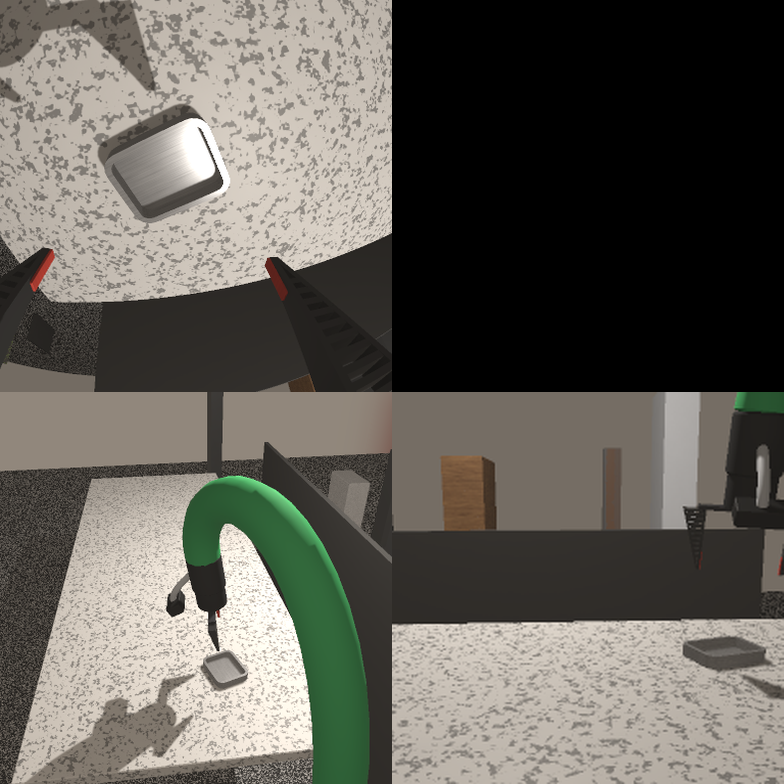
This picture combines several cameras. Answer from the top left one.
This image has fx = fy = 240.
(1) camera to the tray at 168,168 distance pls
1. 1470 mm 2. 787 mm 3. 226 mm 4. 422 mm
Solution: 3. 226 mm
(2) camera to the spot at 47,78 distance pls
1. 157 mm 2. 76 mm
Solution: 1. 157 mm
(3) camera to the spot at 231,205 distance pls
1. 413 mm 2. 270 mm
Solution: 2. 270 mm
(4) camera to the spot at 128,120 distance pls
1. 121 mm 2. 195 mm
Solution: 2. 195 mm
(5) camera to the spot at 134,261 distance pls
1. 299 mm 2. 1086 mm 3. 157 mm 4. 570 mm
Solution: 1. 299 mm
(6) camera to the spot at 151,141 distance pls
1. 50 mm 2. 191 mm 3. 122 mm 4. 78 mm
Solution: 2. 191 mm
